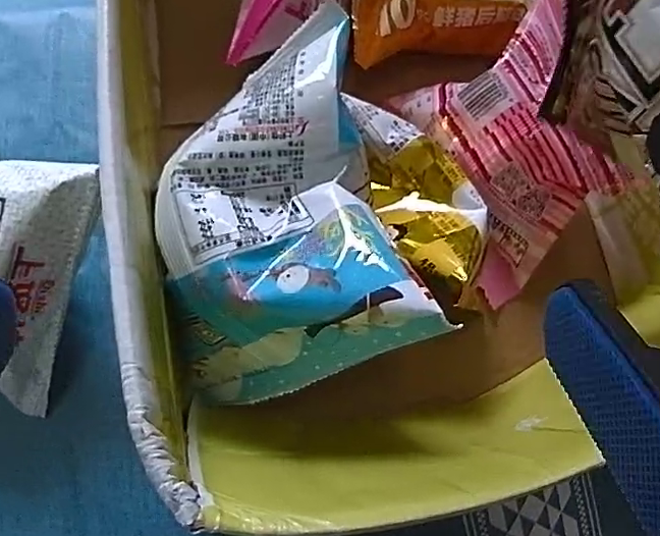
the surface at (138, 386) further than 3.5 inches from cam
A: Yes B: No
A

Give the depth of the surface at (184, 135) relative to the camera.
A: 17.5 inches B: 11.7 inches C: 26.3 inches
B

Can you measure the surface at (642, 487) to the surface at (138, 386)?
A: 15.1 inches B: 4.3 inches C: 28.3 inches D: 8.0 inches
B

How far is the surface at (642, 487) from where the picture was taken?
A: 9.8 inches B: 5.7 inches C: 3.3 inches
C

How distant is the surface at (498, 42) from the surface at (410, 30)?
A: 1.1 inches B: 2.2 inches
B

Work out how far the surface at (606, 374) is from the surface at (394, 389).
A: 7.6 inches B: 5.3 inches
A

